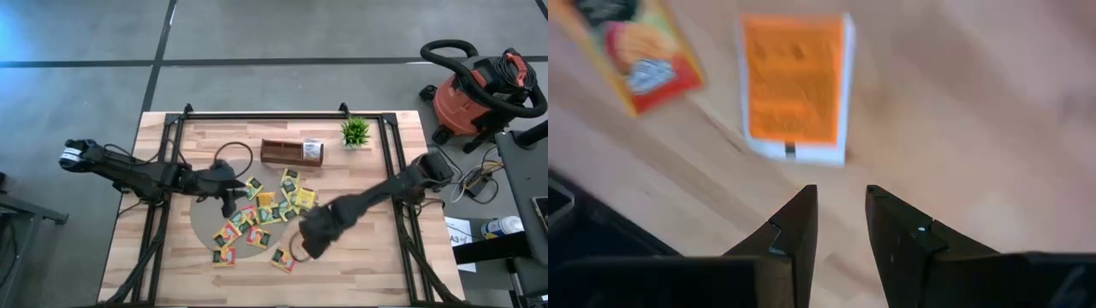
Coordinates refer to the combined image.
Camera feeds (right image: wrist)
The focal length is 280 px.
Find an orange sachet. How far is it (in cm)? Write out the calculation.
Position in the image: (795, 86)
Edges: (795, 17), (795, 160)
Apparent size = 160 - 17 = 143 px
True size ≈ 8.4 cm
Depth = focal length · true size / apparent size = 280 · 8.4 / 143 = 16.4 cm
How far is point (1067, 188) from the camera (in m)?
0.164
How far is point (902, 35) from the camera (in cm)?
14.2
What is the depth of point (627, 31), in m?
0.162
